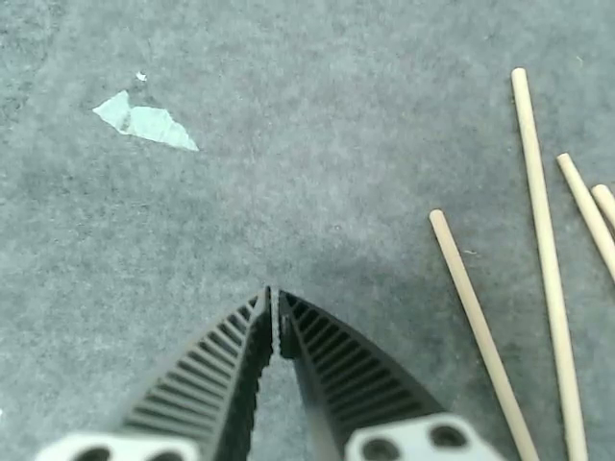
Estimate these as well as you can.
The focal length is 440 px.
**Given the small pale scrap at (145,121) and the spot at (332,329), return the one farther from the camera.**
small pale scrap at (145,121)

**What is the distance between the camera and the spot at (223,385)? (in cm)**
9.1

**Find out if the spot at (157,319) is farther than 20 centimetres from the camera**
No

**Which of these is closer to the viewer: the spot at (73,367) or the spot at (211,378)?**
spot at (211,378)

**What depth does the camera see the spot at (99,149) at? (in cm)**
16.3

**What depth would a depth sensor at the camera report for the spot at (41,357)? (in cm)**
15.1

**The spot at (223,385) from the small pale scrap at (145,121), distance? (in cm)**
11.3

